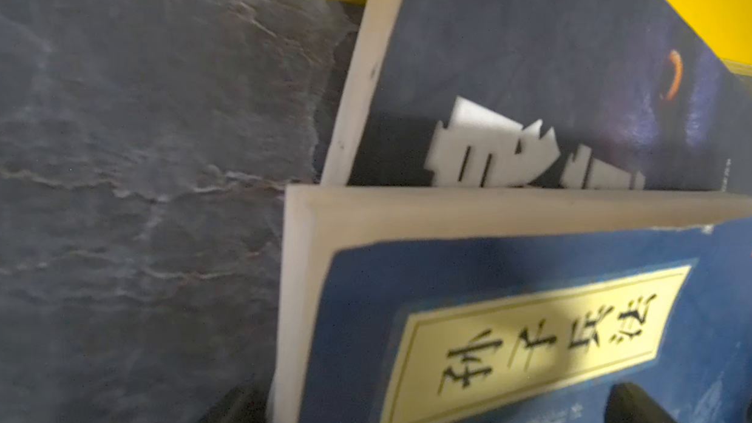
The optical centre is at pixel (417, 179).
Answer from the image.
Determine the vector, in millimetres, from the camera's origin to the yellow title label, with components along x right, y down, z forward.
(13, 34, 83)
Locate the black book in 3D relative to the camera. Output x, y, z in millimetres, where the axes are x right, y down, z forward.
(27, -26, 106)
